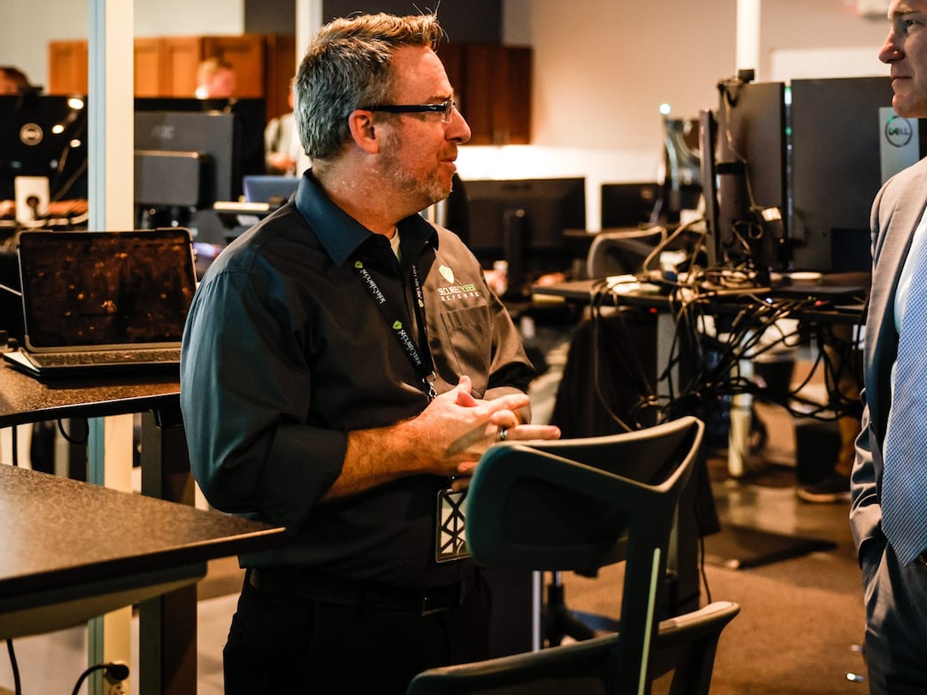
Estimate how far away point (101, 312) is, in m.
2.342
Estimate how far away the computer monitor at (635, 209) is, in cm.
676.2
